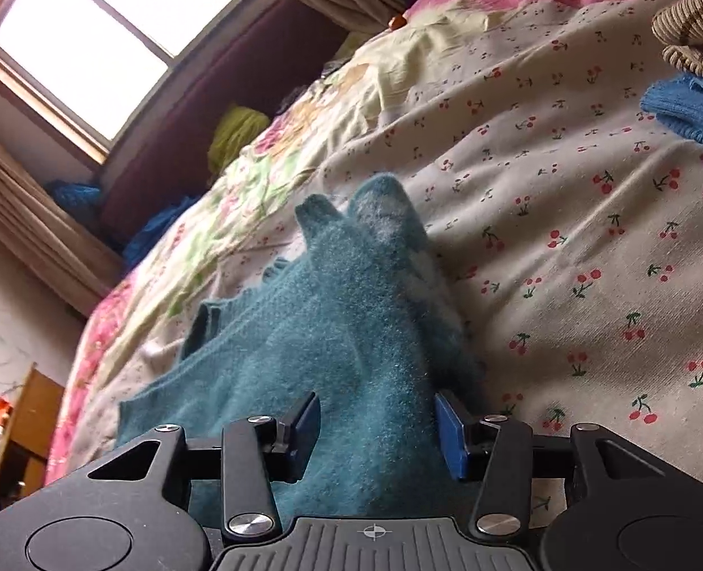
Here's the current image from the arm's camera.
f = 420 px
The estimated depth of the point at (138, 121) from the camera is 77.4 in.
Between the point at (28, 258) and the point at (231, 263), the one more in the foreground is the point at (231, 263).
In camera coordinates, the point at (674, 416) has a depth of 4.9 in.
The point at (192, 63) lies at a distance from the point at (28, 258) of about 56.1 in.
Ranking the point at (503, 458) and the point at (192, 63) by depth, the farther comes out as the point at (192, 63).
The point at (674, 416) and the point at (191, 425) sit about 12.7 in from each other.
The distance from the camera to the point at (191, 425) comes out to 12.3 in.
